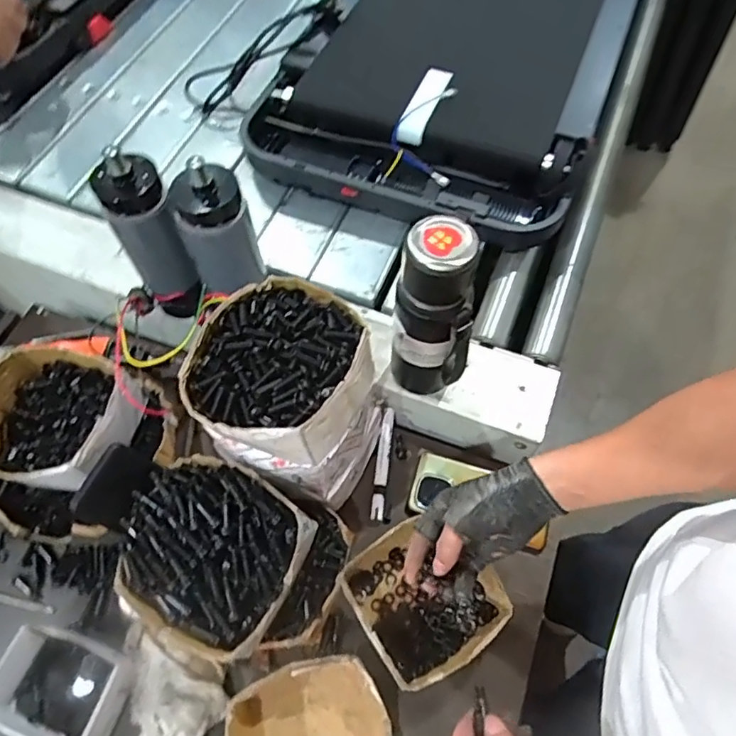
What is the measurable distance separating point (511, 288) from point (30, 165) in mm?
769

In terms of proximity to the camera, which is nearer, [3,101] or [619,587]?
[619,587]

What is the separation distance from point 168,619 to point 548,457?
36.4 cm

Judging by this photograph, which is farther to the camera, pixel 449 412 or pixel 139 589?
pixel 449 412

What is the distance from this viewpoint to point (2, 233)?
805mm

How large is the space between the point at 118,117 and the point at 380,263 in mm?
526

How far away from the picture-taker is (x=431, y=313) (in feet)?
1.693

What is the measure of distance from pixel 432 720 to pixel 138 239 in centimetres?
60.1

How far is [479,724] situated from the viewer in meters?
0.432

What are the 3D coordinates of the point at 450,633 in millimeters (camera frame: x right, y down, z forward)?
(89, 285, 592)

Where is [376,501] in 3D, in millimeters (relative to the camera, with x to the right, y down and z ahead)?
(10, 160, 662)

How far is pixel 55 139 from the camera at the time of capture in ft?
2.936

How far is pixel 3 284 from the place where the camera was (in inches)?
35.83

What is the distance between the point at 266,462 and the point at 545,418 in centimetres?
32.7

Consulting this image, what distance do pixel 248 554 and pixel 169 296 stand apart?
33.6cm

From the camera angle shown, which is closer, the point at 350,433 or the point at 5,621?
the point at 350,433

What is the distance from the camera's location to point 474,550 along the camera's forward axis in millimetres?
529

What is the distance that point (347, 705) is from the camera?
0.582m

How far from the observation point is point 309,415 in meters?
0.454

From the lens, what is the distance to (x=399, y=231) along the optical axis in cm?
76.9

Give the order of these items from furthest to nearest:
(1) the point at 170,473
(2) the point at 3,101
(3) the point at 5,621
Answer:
(2) the point at 3,101 → (3) the point at 5,621 → (1) the point at 170,473

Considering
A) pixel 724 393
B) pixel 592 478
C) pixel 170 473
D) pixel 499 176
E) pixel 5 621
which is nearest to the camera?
pixel 724 393

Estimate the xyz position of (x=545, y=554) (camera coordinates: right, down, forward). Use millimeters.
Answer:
(205, 215, 637)
